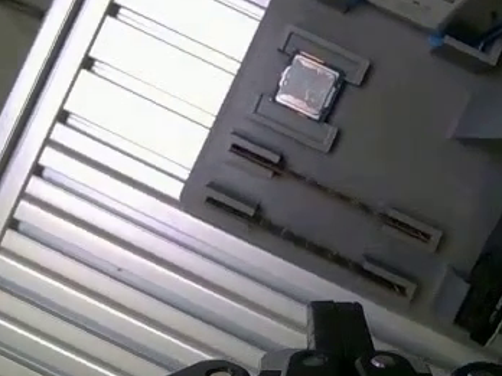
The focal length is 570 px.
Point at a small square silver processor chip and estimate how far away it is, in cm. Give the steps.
Location: (309, 87)
Edge pixels: (282, 73), (333, 99)
Size in pixels = √((333 - 282)² + (99 - 73)²) = 57 px
Physical size ≈ 3.6 cm
Distance = focal length × physical size / size in pixels = 570 × 3.6 / 57 = 36.0 cm
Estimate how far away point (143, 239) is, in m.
0.378
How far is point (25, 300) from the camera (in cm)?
38.2
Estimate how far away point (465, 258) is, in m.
0.368
